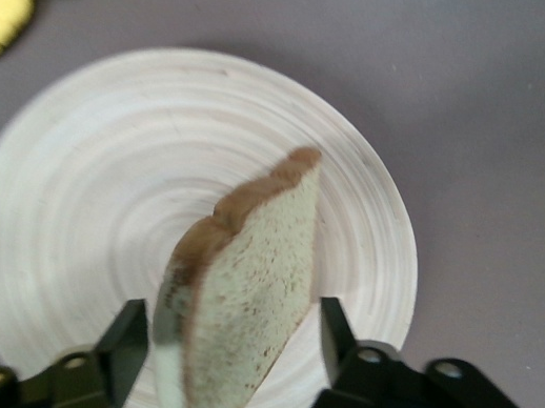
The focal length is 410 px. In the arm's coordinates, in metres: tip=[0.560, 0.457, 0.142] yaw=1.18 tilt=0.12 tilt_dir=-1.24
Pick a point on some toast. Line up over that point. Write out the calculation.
Toast: at (242, 290)
Going straight down, the gripper lands at: (233, 313)
Gap right in the picture ≈ 0.005 m
Gap up in the picture ≈ 0.013 m
Picture right, in the arm's axes = (cos(yaw), sin(yaw)) = (cos(1.18), sin(1.18)) = (0.381, 0.925)
Picture up, in the arm's axes = (-sin(yaw), cos(yaw)) = (-0.925, 0.381)
Move = gap right × picture right + gap up × picture up = 0.005 × (0.381, 0.925) + 0.013 × (-0.925, 0.381) = (-0.010, 0.010) m
Target = tip + move = (0.560, 0.457) + (-0.010, 0.010) = (0.550, 0.467) m
Distance to move = √((-0.010)² + 0.010²) = 0.014 m
Already lined up (within 0.02 m)? 0.014 < 0.02, so yes
